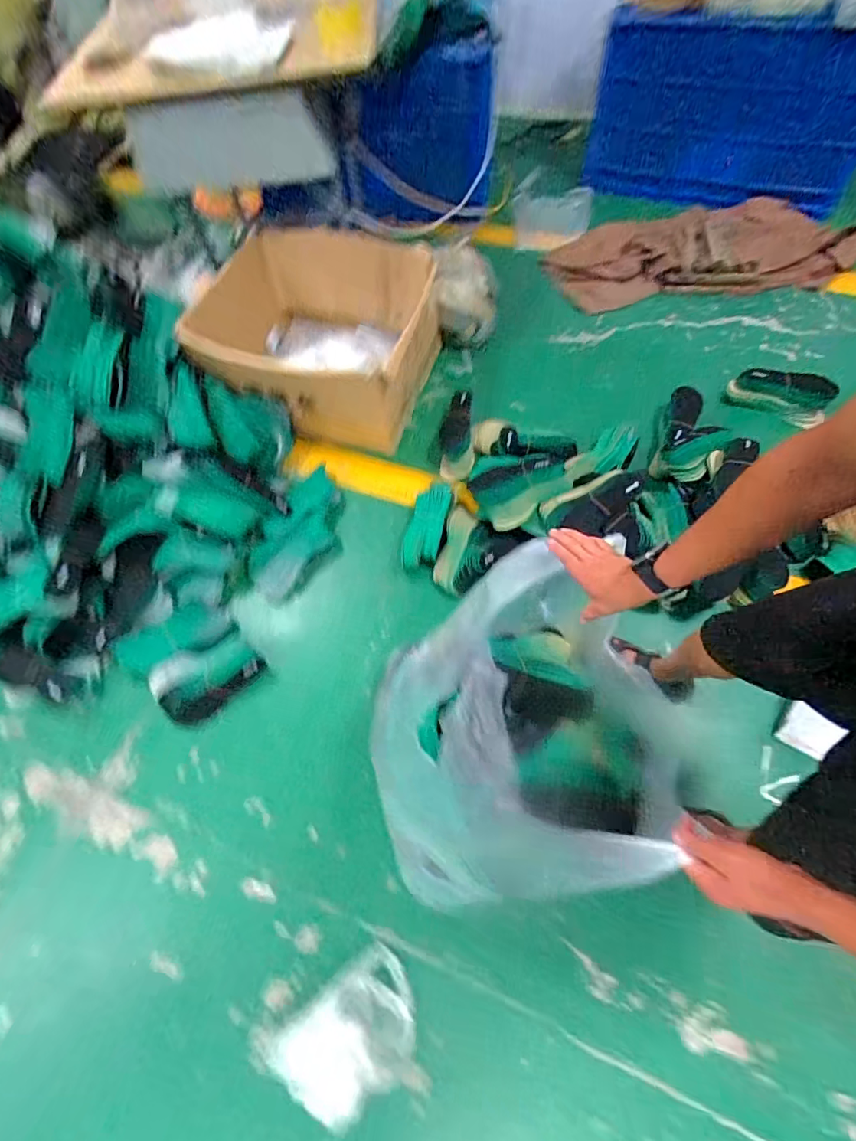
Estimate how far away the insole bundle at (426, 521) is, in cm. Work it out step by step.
Edges: (437, 482), (414, 571)
True size ≈ 27.0 cm
Size in pixels = √((437 − 414)² + (571 − 482)²) = 92 px
Focal length ≈ 480 px
Depth = focal length × true size ÷ size in pixels = 480 × 27.0 ÷ 92 = 140.9 cm
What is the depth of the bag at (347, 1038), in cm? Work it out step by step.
Edges: (289, 1095), (410, 986)
True size ≈ 31.4 cm
Size in pixels = √((410 − 289)² + (1095 − 986)²) = 163 px
Depth = focal length × true size ÷ size in pixels = 480 × 31.4 ÷ 163 = 92.5 cm
